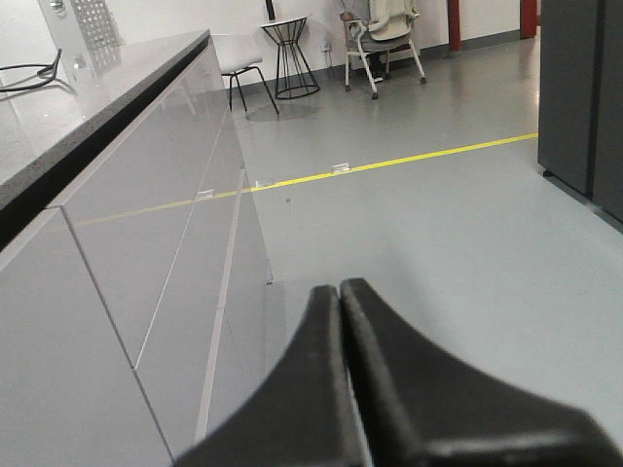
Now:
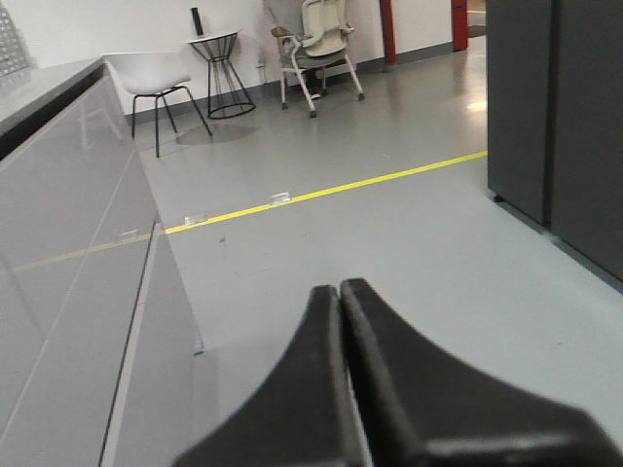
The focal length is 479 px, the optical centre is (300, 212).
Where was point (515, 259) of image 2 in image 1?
[556, 224]
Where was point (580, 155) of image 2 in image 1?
[620, 128]
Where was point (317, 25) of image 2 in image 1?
[384, 10]
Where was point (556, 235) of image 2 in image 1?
[598, 206]
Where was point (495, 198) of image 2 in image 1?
[545, 173]
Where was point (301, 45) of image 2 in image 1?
[367, 29]
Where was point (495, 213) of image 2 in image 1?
[543, 186]
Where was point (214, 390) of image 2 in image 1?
[282, 311]
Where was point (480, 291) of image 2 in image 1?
[519, 249]
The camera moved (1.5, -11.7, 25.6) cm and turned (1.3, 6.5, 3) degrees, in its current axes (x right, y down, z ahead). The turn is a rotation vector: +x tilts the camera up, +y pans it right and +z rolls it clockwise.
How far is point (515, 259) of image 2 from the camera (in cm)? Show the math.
Same point in image 1: (556, 224)
Lens distortion: small
Corrected for the turn = (556, 224) rotated by (-1.3, -6.5, -3) degrees = (491, 223)
Shift in y = 223 - 259 = -36 px
Pixels from centre = 223 - 212 = 11 px
Depth = (focal length * move down - pixels from centre * move ahead) / shift = (479 * (-11.7) - 11 * 25.6) / (-36) = (-5604.3 - 281.6) / (-36) = -5885.9 / (-36) = 163.5 cm
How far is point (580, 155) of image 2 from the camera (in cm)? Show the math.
Same point in image 1: (620, 128)
Lens distortion: small
Corrected for the turn = (620, 128) rotated by (-1.3, -6.5, -3) degrees = (542, 130)
Shift in x = 542 - 580 = -38 px
Pixels from centre = 542 - 300 = 242 px
Depth = (focal length * move right - pixels from centre * move ahead) / shift = (479 * 1.5 - 242 * 25.6) / (-38) = (718.5 - 6195.2) / (-38) = -5476.7 / (-38) = 144.1 cm
